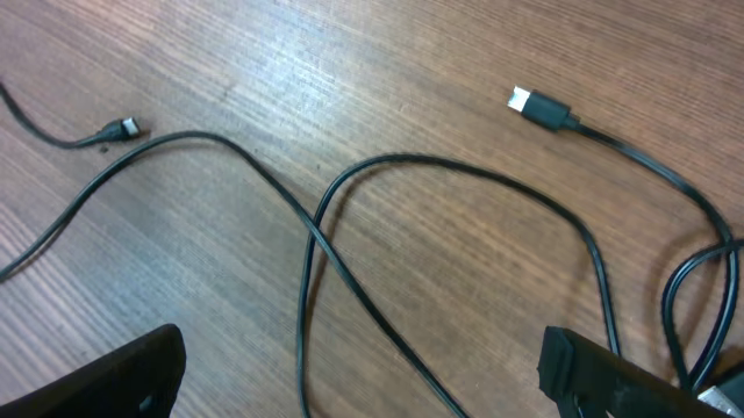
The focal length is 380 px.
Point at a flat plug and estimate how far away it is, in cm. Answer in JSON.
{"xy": [542, 107], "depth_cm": 14.5}
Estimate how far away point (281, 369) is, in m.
0.171
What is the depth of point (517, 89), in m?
0.153
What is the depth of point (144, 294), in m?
0.194
